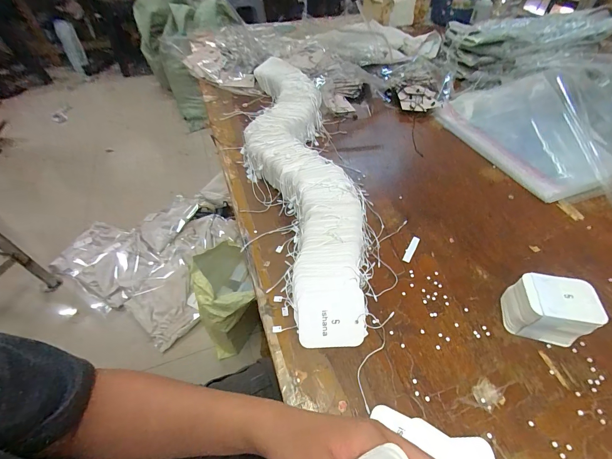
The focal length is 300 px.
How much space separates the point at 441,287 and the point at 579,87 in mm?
628

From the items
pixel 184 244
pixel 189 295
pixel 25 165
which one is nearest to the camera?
pixel 189 295

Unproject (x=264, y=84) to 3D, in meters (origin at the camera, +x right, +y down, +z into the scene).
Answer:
(-0.091, -0.321, 0.672)

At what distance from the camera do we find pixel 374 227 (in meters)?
0.426

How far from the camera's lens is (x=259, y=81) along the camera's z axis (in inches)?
27.40

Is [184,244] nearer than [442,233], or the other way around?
[442,233]

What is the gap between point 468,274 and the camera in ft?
1.235

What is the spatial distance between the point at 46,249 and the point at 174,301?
1013mm

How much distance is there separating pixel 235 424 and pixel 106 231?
4.419 feet

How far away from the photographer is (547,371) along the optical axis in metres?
0.300

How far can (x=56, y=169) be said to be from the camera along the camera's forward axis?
1825 mm

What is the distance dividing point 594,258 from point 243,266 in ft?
2.748

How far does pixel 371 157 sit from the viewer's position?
1.766 feet

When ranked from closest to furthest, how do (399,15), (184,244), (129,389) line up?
1. (129,389)
2. (399,15)
3. (184,244)

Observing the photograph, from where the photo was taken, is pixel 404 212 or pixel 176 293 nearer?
pixel 404 212

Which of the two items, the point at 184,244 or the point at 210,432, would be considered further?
the point at 184,244

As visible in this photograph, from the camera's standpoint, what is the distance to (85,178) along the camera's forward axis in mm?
1885

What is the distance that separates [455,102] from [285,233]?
49.9 cm

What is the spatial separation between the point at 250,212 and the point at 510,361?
367 mm

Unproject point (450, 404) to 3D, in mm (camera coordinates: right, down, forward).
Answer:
(140, 170, 282)

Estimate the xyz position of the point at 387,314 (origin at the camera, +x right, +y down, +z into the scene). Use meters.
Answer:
(0.096, 0.100, 0.344)

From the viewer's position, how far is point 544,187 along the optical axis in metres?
0.460

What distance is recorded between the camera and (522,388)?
290 millimetres
